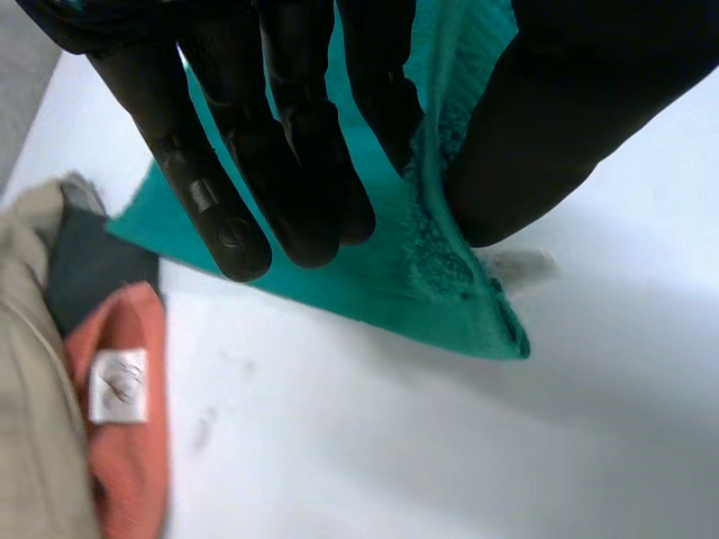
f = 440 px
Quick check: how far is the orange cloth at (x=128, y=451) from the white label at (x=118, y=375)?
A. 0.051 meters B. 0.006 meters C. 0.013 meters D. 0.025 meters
A. 0.051 meters
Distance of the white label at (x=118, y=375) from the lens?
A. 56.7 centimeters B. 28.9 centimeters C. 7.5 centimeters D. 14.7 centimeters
B. 28.9 centimeters
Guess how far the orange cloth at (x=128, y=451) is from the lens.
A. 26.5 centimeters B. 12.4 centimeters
A. 26.5 centimeters
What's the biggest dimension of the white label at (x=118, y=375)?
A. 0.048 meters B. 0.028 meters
A. 0.048 meters
